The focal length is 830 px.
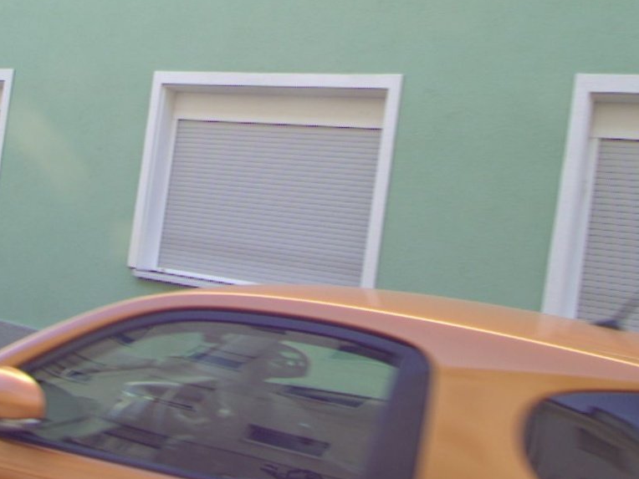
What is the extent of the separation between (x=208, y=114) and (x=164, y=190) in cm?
72

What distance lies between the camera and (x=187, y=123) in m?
6.94

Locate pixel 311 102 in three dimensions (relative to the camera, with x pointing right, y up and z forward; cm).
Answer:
(-9, 102, 644)

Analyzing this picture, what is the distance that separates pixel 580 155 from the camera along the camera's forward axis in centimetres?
543

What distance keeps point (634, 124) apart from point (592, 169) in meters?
0.36

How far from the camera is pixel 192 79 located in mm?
6698

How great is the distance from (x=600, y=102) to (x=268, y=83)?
2359 millimetres

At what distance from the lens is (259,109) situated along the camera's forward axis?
6.61 metres

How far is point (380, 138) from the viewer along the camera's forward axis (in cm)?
619

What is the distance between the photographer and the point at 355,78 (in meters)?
6.08

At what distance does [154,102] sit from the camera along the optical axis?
6830 millimetres

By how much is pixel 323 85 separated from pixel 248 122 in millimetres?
792

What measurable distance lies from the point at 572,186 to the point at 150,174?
10.9ft

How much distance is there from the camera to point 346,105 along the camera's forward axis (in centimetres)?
632

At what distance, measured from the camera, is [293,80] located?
630 centimetres

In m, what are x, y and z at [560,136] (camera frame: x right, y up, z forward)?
(1.51, 0.63, 5.49)

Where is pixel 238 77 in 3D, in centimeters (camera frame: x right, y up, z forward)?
(-66, 123, 649)
